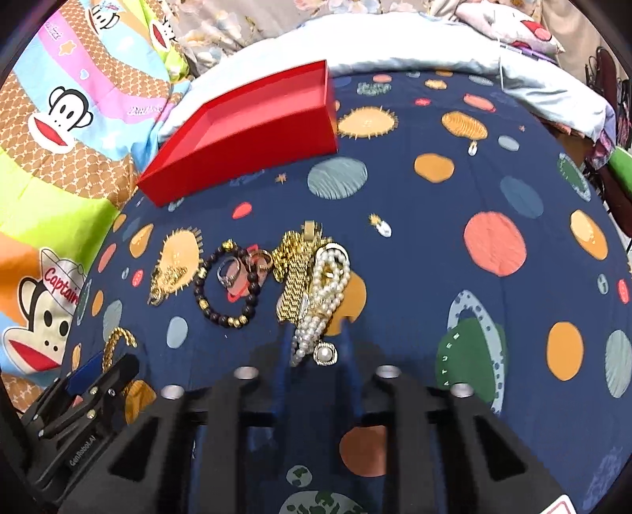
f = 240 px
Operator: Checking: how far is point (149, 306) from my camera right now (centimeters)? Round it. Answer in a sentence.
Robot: From where the picture was taken, point (149, 306) is about 18 cm away.
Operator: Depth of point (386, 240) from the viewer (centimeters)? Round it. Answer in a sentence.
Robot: From where the picture was taken, point (386, 240) is about 15 cm away.
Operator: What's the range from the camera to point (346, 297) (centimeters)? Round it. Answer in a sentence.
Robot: In camera coordinates, point (346, 297) has a depth of 14 cm.
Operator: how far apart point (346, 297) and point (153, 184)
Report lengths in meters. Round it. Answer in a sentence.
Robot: The vector from point (346, 297) to point (153, 184) has a length of 0.26 m.
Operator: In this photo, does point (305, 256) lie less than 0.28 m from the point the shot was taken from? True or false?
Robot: true
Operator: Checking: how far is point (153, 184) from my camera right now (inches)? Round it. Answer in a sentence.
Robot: The depth of point (153, 184) is 9 in.
